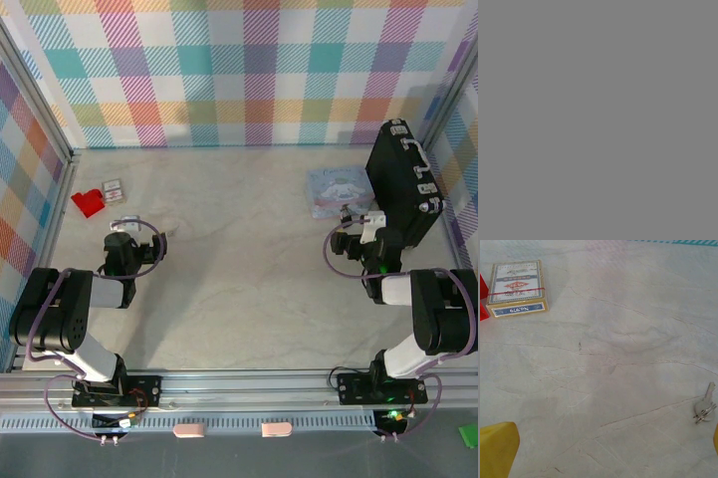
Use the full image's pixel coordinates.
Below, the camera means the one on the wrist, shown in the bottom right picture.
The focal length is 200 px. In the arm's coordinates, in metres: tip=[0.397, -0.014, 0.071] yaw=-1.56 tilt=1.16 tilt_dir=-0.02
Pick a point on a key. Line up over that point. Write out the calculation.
Key: at (705, 406)
Where the gripper would land: (610, 459)
Gap right in the picture ≈ 0.078 m
Gap up in the picture ≈ 0.041 m
Picture right, in the arm's axes = (cos(yaw), sin(yaw)) = (cos(-1.56), sin(-1.56)) = (0.011, -1.000)
Picture up, in the arm's axes = (-sin(yaw), cos(yaw)) = (1.000, 0.011)
Move = gap right · picture right + gap up · picture up = 0.078 · (0.011, -1.000) + 0.041 · (1.000, 0.011) = (0.042, -0.078) m
Target = tip + move = (0.397, -0.014) + (0.042, -0.078) = (0.439, -0.092) m
Distance to move = √(0.042² + (-0.078)²) = 0.089 m
Lined up to begin with (within 0.02 m)? 0.089 ≥ 0.02, so no
